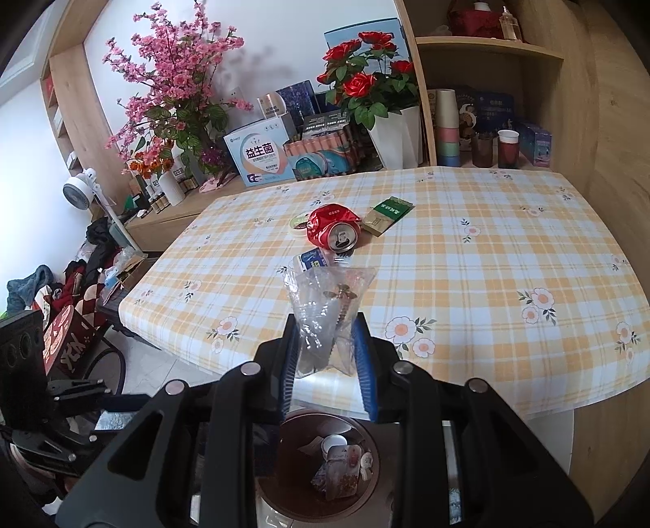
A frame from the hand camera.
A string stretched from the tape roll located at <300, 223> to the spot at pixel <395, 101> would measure 408 mm.
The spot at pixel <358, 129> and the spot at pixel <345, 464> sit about 971 mm from each other.
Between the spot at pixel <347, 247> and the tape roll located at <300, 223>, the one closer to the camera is the spot at pixel <347, 247>.
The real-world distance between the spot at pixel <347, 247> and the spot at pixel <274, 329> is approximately 184 mm.
